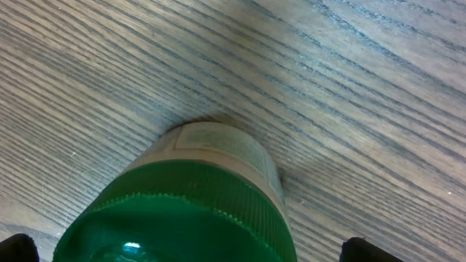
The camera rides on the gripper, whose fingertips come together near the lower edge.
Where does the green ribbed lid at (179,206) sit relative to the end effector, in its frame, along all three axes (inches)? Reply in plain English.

Estimate: 0.1 inches to the left, 1.0 inches up and 0.5 inches back.

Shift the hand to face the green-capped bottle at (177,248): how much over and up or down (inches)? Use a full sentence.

0.1 inches to the left and 0.7 inches up should do it.

